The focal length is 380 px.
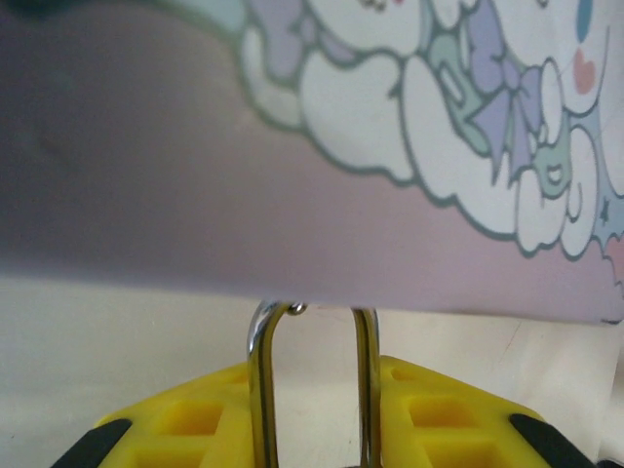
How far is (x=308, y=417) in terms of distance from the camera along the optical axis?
130mm

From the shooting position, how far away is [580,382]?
0.35 m

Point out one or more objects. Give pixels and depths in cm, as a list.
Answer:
- padlock (258, 381): 7.7 cm

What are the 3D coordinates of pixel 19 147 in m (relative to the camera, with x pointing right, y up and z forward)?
(-0.052, 0.015, 0.068)

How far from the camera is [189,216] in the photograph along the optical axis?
0.09 meters

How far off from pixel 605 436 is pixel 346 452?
52.4cm

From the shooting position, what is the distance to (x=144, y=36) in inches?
3.05

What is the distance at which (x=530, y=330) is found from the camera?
0.25 meters

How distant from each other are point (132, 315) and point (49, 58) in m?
0.06

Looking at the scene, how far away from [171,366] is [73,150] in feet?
0.18

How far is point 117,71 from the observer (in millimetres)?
76

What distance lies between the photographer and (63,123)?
7.1cm

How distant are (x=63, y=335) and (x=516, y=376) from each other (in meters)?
0.26

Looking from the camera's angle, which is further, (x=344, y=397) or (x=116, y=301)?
(x=344, y=397)

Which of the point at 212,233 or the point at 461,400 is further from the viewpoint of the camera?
the point at 212,233

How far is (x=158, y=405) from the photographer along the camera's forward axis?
0.07 meters

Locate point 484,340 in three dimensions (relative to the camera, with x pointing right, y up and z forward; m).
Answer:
(0.095, -0.060, 0.210)

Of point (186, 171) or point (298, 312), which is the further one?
point (298, 312)
